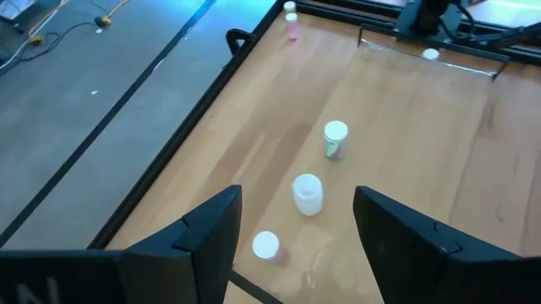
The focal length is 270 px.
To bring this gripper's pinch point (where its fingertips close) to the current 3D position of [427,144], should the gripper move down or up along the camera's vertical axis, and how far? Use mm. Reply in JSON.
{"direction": "up", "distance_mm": 32}

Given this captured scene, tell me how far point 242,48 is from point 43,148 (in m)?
1.849

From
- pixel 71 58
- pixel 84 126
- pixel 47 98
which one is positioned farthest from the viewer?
pixel 71 58

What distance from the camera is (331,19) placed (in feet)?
2.306

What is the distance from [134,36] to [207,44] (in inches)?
26.56

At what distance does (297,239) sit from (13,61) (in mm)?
3088

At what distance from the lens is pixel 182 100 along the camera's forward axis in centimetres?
181.0

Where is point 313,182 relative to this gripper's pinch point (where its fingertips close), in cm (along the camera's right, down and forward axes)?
(3.2, 1.1, 18.2)

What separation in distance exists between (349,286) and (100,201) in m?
1.649

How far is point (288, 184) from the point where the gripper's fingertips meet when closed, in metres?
0.252

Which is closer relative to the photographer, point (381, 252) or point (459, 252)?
point (459, 252)

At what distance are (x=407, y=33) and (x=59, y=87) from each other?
2430mm

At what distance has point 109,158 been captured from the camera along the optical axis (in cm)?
168.1

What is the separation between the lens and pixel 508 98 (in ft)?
1.725

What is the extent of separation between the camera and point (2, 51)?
7.642 ft

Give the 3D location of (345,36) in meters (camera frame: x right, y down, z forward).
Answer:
(0.177, -0.289, 0.668)

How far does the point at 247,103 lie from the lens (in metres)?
0.617

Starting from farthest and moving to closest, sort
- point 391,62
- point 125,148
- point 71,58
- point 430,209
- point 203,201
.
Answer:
point 71,58
point 125,148
point 203,201
point 391,62
point 430,209

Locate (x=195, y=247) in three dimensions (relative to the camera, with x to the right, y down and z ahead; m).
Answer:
(-0.018, 0.021, 0.062)

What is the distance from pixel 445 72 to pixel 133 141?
172.9cm

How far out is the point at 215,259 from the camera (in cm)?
7.5

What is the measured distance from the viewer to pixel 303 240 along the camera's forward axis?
32.5 cm

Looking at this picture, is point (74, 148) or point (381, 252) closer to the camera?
point (381, 252)

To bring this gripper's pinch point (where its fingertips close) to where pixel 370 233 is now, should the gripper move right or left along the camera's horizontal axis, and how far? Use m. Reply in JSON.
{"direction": "right", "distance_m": 0.022}

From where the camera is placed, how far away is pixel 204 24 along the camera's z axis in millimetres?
2146

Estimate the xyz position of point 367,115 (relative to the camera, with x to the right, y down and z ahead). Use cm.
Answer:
(13.4, -5.6, 39.0)

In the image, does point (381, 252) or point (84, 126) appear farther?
point (84, 126)
